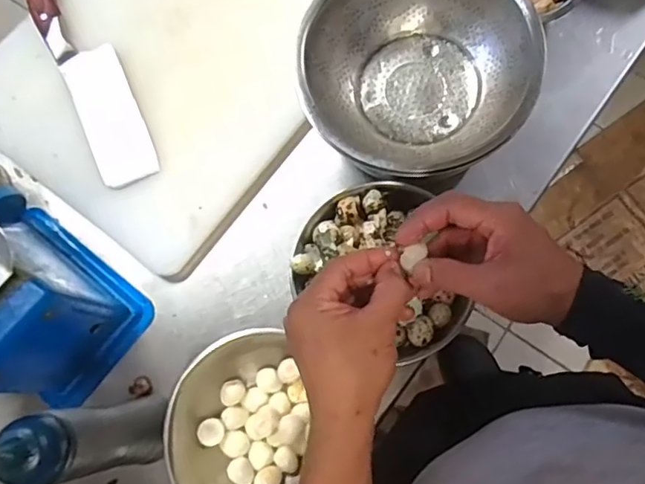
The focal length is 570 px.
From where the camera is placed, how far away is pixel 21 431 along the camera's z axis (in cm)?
40.7

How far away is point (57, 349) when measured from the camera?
589mm

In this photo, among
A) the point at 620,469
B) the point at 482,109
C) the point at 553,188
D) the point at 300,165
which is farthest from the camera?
the point at 553,188

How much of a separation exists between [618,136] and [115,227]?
52.27 inches

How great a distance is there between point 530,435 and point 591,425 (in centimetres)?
4.6

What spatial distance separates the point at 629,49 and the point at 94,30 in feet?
2.06

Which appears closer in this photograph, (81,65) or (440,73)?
(440,73)

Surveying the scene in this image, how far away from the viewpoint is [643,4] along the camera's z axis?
645 millimetres

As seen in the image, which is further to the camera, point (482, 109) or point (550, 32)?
point (550, 32)

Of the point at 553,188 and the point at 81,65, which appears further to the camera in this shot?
the point at 553,188

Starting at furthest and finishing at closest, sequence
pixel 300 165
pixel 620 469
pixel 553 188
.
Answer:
pixel 553 188 > pixel 300 165 > pixel 620 469

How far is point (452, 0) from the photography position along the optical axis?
1.893ft

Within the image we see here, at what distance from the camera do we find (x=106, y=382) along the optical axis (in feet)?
1.97

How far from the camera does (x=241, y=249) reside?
24.58 inches

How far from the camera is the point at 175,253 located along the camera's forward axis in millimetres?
624

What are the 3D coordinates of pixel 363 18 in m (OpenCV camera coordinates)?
(0.044, -0.234, 0.584)

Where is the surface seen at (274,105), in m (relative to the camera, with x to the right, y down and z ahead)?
(-0.051, -0.148, 0.619)

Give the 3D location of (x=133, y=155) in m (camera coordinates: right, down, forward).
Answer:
(-0.207, -0.097, 0.644)

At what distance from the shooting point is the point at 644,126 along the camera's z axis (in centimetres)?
142.6

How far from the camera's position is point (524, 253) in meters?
0.40

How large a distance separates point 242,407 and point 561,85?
500 mm

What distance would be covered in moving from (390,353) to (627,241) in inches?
48.21

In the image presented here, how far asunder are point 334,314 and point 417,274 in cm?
7.7
